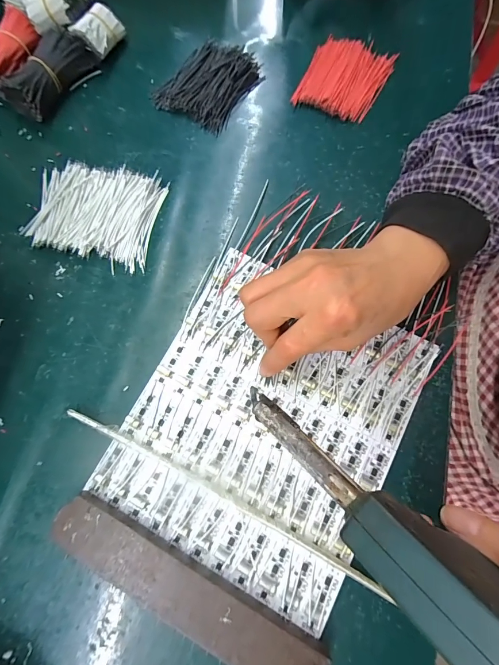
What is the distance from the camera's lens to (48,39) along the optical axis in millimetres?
335

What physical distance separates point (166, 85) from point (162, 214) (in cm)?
15.5

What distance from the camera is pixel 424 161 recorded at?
25.4 cm

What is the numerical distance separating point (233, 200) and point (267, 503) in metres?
0.264

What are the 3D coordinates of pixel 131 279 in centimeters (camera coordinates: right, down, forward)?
(-10.6, -4.8, 29.8)

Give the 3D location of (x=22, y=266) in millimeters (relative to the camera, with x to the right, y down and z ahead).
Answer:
(-209, -61, 304)

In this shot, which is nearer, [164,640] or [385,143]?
[164,640]

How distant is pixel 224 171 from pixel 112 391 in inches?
9.14

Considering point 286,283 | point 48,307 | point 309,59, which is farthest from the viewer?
point 309,59

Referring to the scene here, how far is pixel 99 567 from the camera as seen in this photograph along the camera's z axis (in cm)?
22.2

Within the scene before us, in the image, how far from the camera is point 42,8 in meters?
0.339

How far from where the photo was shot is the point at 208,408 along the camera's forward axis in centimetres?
26.5

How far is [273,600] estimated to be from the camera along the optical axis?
23.1 centimetres

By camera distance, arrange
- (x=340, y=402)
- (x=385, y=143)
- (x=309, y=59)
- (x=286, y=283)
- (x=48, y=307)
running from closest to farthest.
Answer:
(x=286, y=283)
(x=340, y=402)
(x=48, y=307)
(x=385, y=143)
(x=309, y=59)

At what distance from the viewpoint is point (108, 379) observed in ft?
0.900

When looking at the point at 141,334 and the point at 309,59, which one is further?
the point at 309,59

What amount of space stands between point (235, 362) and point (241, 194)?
0.164 m

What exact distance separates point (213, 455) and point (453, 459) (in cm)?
23.2

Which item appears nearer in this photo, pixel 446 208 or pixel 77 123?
pixel 446 208

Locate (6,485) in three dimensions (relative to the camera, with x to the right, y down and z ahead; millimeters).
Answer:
(-185, 116, 251)

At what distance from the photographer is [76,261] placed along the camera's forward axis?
0.994 ft

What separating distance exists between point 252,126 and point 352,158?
0.352ft

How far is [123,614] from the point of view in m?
0.230
